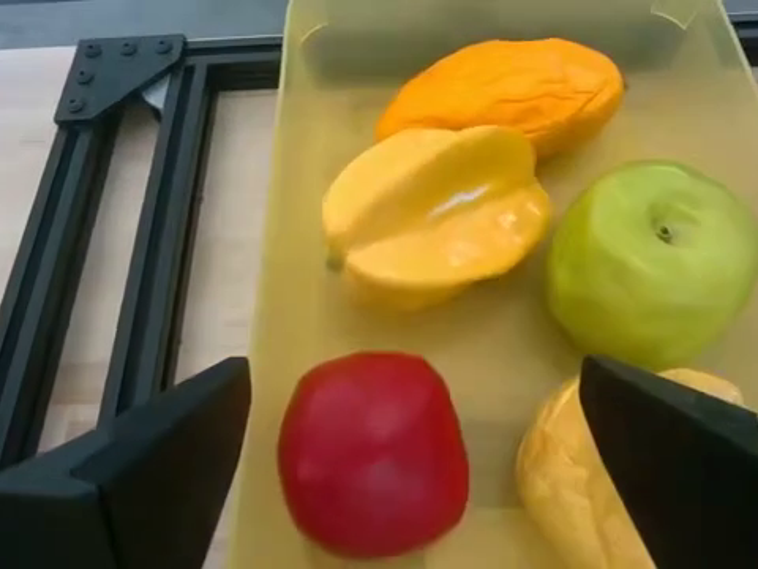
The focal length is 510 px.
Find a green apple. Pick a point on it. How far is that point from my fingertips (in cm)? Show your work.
Where the fingertips would meet: pixel (423, 379), depth ~ 11.0 cm
Green apple: pixel (652, 261), depth ~ 16.6 cm
Forward = object depth - fingertip depth = 16.6 - 11.0 = 5.6 cm
Right of the fingertips ~ 8.0 cm
Down from the fingertips ~ -2.8 cm
Straight-line distance = sqrt(forward**2 + right**2 + down**2) = sqrt(5.6**2 + 8.0**2 + (-2.8)**2) = 10.2 cm
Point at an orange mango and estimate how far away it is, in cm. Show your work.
Pixel: (507, 87)
Edge pixels: (404, 83), (618, 104)
Size in the image = sqrt((618 - 404)**2 + (104 - 83)**2) = 215 px
Actual size ~ 9.8 cm
Depth = focal length * actual size / size in the image = 510 * 9.8 / 215 = 23.2 cm
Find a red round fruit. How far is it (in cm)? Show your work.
Pixel: (373, 451)
Edge pixels: (281, 475), (460, 436)
Size in the image = sqrt((460 - 281)**2 + (475 - 436)**2) = 183 px
Actual size ~ 5.8 cm
Depth = focal length * actual size / size in the image = 510 * 5.8 / 183 = 16.2 cm
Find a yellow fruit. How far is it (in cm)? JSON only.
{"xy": [578, 474], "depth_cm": 15.2}
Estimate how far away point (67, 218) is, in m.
0.244
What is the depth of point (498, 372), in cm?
21.5
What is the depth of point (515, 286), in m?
0.232
